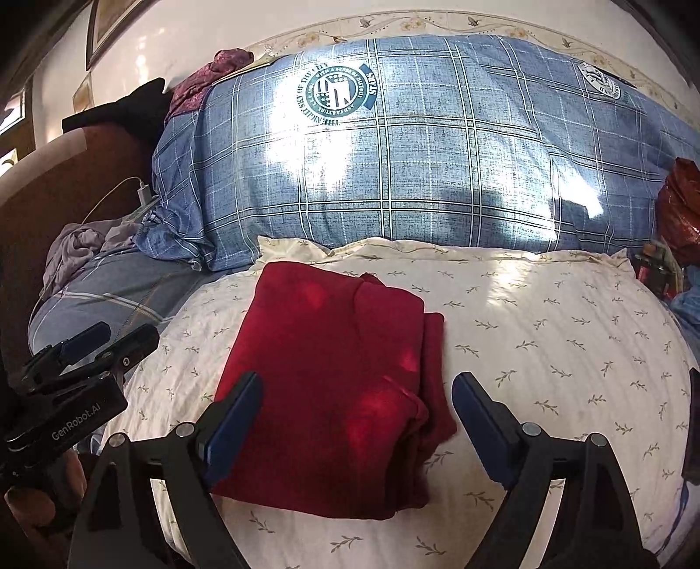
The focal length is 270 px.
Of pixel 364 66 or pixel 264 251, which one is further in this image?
pixel 264 251

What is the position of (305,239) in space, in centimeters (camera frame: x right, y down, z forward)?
(-9.2, -11.4, 51.5)

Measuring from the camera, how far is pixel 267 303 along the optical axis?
272 mm

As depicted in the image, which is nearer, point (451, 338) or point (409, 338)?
point (409, 338)

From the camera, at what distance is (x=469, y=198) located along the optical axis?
0.42m

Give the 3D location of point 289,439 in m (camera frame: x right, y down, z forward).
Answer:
(-0.044, 0.099, 0.168)

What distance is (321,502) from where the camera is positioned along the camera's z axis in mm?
143

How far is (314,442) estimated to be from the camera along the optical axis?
0.550 feet

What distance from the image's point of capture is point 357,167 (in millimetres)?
446

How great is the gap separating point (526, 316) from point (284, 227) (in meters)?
0.45

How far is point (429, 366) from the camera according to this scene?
0.747 ft

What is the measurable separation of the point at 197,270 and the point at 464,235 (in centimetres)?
56.9

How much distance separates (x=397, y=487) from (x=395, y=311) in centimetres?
16.1

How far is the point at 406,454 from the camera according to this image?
17.9 centimetres

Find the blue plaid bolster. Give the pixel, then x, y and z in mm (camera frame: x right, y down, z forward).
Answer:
(416, 166), at (112, -229, 422)

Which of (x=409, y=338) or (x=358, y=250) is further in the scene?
(x=358, y=250)

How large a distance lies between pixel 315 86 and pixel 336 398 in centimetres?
53.1

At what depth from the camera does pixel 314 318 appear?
25.3 cm
